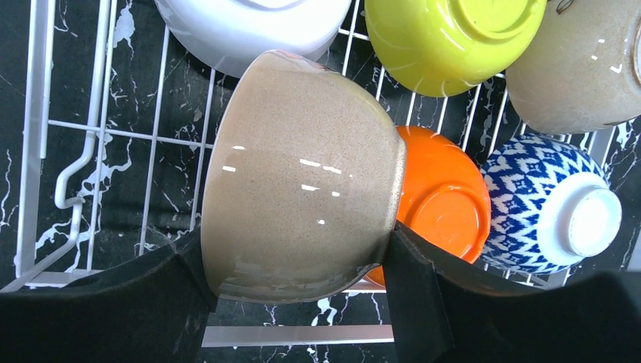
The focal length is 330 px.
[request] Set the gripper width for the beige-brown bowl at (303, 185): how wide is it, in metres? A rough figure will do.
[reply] ~0.06 m.
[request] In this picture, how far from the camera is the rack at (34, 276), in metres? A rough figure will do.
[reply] ~0.17 m.
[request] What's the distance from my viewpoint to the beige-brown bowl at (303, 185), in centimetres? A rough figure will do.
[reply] ~10 cm.
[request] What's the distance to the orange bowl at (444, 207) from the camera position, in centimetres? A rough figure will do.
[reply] ~19 cm.
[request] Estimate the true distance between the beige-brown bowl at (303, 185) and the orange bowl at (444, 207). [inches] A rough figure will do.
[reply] ~5 in.
